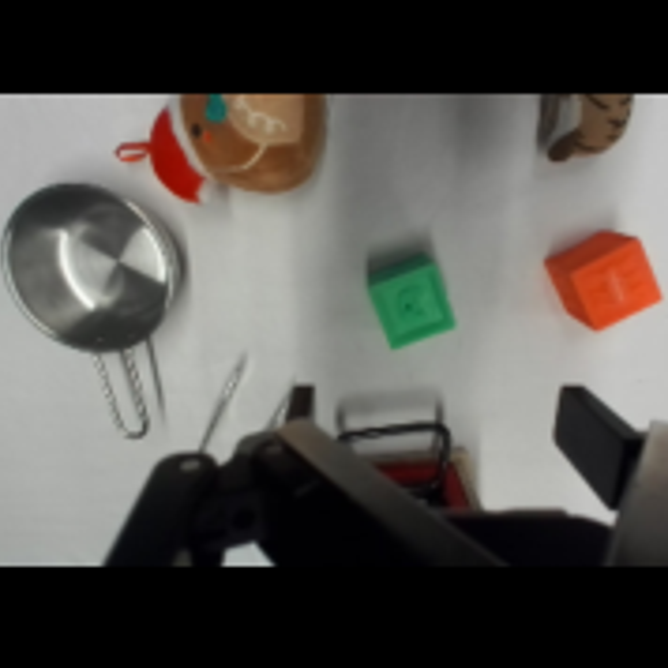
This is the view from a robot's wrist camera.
If I drew a straight line from pixel column 512, row 433 to the orange block @ column 602, row 279, how long would it be (inches)? Leave out the unit.
6.7

If I drew a straight line from the metal cup @ column 91, row 268 to the tan ball-like toy @ column 260, row 136, how long would it be (inches)? Leave out the unit.
8.3

If I drew a straight line from the green block @ column 410, row 298 to pixel column 320, row 335, how long would it be (inches)? Leave out the unit.
3.9

If I drew a straight line from the tiger @ column 583, row 121 to pixel column 354, row 129, how long would it be (inches)? Leave out the unit.
6.5

If I drew a straight line from pixel column 264, row 425 to pixel column 482, row 227, how long would it be (inches)? Leave out the unit.
10.7

If I drew a straight line from pixel column 403, row 365 to pixel column 106, row 200, how long would it be (inches)? Leave out the unit.
11.0

From the camera's point of view, which is nearer: the tan ball-like toy @ column 260, row 136 or the green block @ column 410, row 298?
tan ball-like toy

